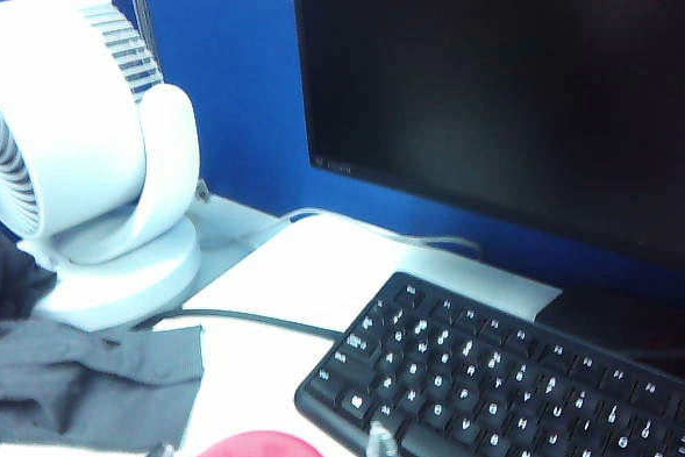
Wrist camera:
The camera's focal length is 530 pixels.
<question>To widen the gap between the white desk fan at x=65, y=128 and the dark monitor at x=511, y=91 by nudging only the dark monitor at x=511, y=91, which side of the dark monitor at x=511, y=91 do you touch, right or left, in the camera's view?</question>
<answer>Left</answer>
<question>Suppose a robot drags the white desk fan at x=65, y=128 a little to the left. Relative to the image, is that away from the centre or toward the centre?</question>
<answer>Away from the centre</answer>
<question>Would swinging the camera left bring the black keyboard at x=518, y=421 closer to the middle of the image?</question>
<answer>No</answer>
